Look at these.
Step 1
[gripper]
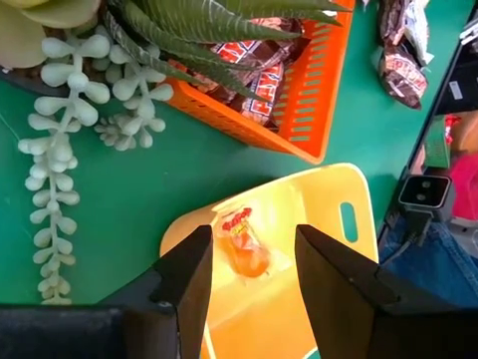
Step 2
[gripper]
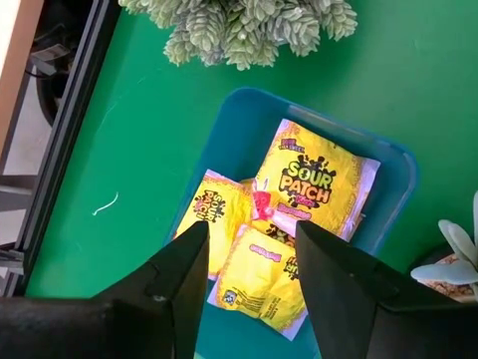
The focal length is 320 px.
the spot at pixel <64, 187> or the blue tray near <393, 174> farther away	spot at pixel <64, 187>
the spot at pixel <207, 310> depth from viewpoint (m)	0.27
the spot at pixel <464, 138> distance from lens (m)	0.24
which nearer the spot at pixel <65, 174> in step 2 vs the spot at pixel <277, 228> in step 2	spot at pixel <277, 228> in step 2
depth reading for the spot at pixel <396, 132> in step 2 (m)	0.25
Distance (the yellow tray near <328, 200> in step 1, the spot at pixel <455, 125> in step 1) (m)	0.95
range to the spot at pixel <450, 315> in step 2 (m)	0.04
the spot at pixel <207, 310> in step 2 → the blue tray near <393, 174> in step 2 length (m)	0.18
